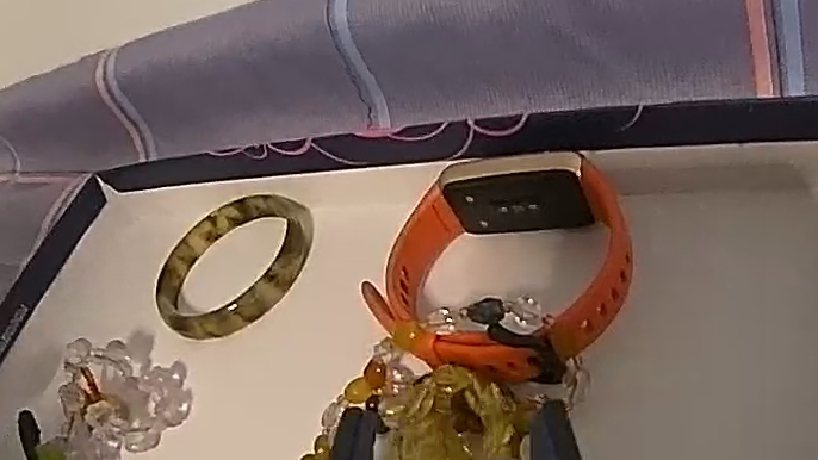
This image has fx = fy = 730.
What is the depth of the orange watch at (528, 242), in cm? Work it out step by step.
True span ≈ 6.6 cm
Edge pixels: (445, 363), (586, 159)
Apparent span = √((586 - 445)² + (363 - 159)²) = 248 px
Distance = focal length × true span / apparent span = 730 × 6.6 / 248 = 19.4 cm
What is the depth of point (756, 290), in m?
0.172
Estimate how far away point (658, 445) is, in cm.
15.8
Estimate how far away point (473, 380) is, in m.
0.175
